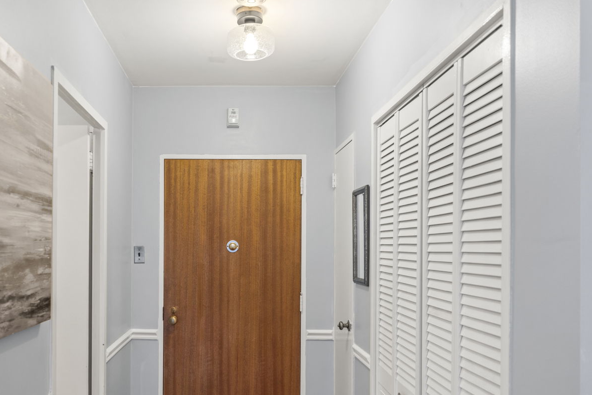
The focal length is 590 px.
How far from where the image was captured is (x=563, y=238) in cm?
124

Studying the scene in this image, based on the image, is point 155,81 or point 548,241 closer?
point 548,241

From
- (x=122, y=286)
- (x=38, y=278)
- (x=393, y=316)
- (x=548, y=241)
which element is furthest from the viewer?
(x=122, y=286)

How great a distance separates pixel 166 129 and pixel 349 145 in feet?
3.87

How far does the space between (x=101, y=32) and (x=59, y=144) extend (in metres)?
0.56

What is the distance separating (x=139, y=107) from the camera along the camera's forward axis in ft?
12.1

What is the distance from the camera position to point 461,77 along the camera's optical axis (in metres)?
1.80

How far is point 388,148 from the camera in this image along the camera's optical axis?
2583 millimetres

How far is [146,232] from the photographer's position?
3630 millimetres

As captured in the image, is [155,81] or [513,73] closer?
[513,73]

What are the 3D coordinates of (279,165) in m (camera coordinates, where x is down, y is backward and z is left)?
(-0.19, -3.74, 0.11)

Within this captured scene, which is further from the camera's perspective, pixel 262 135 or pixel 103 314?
pixel 262 135

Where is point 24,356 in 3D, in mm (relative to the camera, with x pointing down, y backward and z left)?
(457, -1600, 780)

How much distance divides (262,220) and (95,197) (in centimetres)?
120

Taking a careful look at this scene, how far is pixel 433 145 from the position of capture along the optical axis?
6.68 feet

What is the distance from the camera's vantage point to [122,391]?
128 inches

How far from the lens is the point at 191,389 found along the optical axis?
3.58 meters

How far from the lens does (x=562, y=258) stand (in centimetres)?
124

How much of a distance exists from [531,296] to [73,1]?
1890 millimetres

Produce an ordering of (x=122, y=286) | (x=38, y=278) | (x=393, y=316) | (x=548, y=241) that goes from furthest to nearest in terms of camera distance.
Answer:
(x=122, y=286), (x=393, y=316), (x=38, y=278), (x=548, y=241)

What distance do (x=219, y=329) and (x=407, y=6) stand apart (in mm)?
2186

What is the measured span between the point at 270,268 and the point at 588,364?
261 centimetres

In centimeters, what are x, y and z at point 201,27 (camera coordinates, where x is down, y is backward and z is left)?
(-78, -276, 44)
